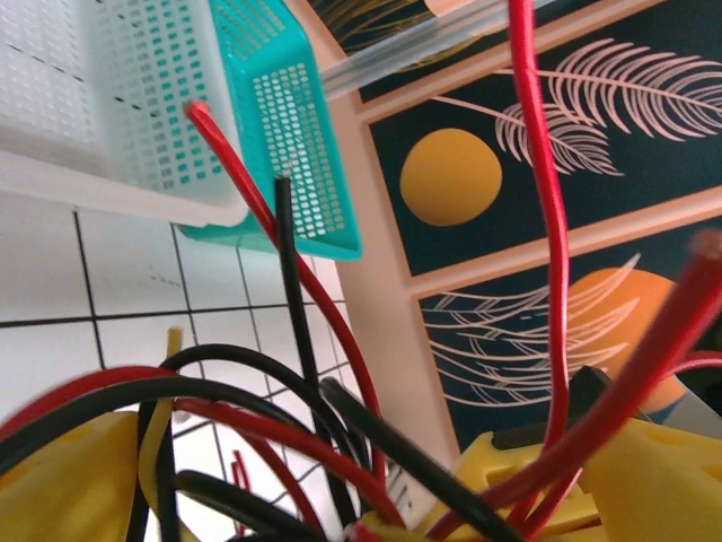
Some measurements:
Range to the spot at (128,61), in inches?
Around 14.7 inches.
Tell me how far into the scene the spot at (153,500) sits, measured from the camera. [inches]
Around 3.5 inches.
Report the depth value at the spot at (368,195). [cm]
Around 85.3 centimeters.
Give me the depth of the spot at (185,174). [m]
Around 0.356 meters.
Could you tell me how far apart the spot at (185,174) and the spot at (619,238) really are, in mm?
Around 660 millimeters.
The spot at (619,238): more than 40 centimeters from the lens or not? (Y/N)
Y.
